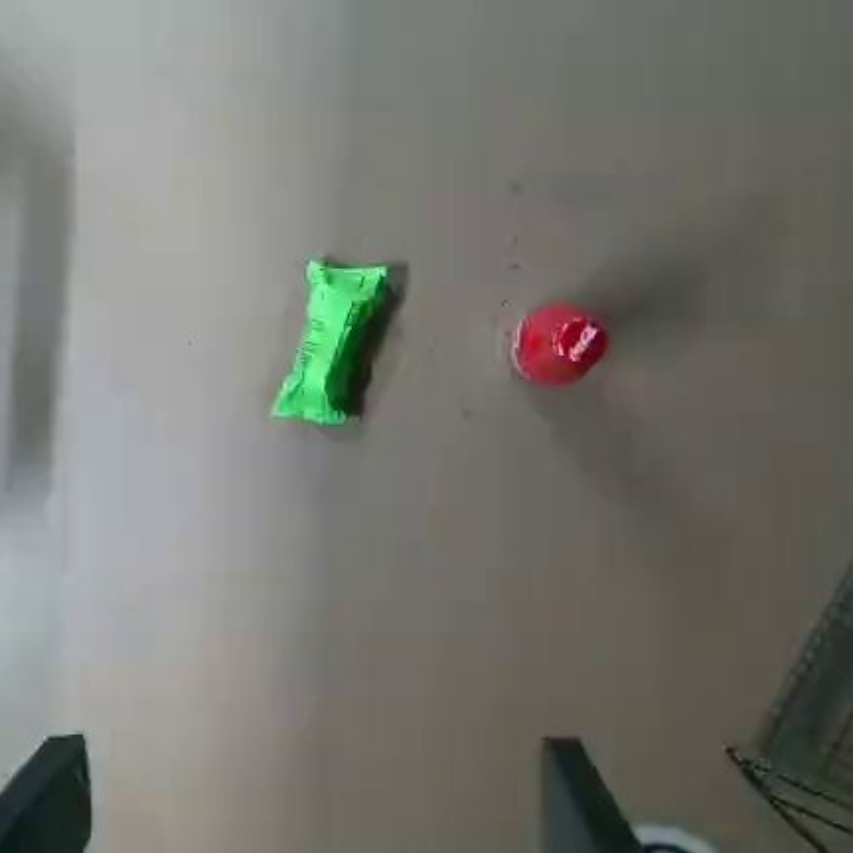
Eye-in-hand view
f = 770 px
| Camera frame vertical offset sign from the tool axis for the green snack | up |
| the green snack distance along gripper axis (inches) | 16.3 |
